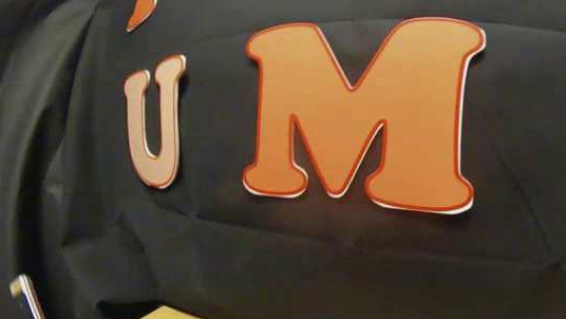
Q: Which is closer: point <107, 226>, point <197, 201>?
Options: point <197, 201> | point <107, 226>
A: point <197, 201>
Q: Range to point <171, 147>?
Options: 15.4 cm | 64.7 cm | 31.6 cm | 132.7 cm
A: 64.7 cm
Q: Point <200, 192> farther than point <486, 238> by?
Options: 12.7 cm | 24.9 cm
A: 24.9 cm
Q: Is the gap between the camera and point <411, 208> smaller than 90 cm?
Options: No | Yes
A: Yes
